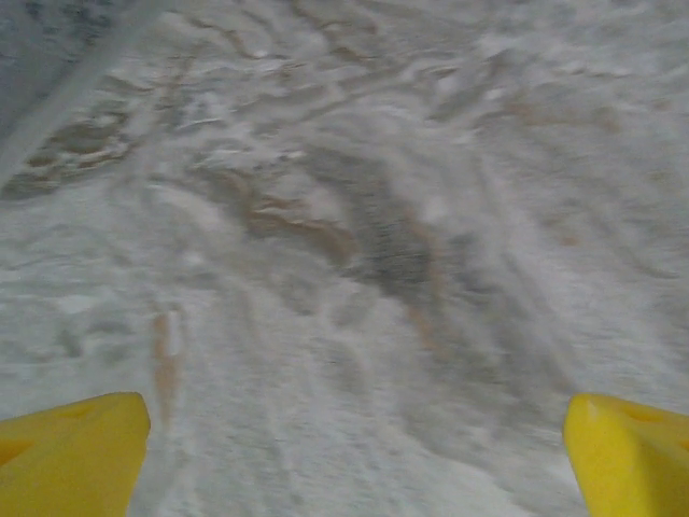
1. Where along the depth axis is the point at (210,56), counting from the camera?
It's roughly 223 mm from the lens.
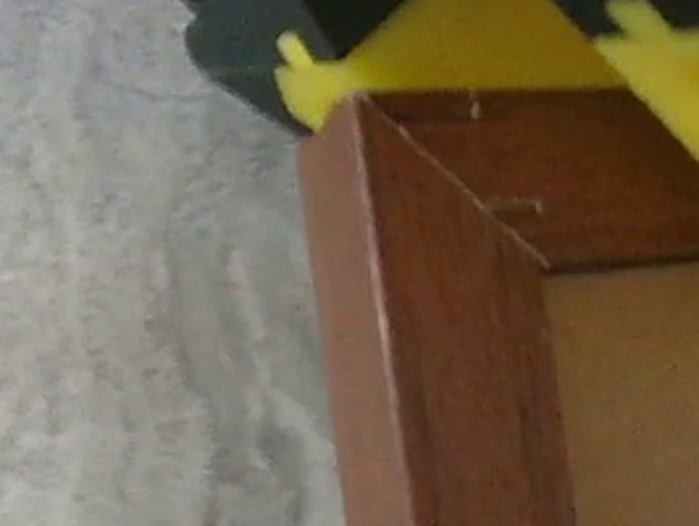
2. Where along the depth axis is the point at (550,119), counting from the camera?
It's roughly 100 mm from the lens.
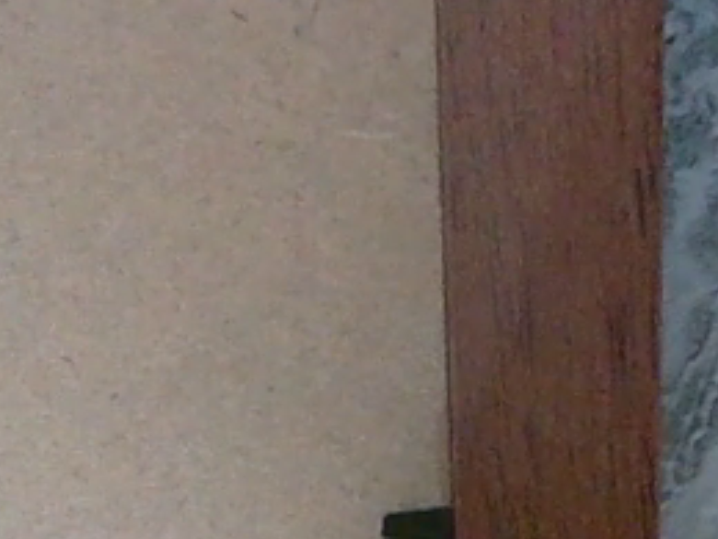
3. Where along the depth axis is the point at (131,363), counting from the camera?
It's roughly 105 mm from the lens.
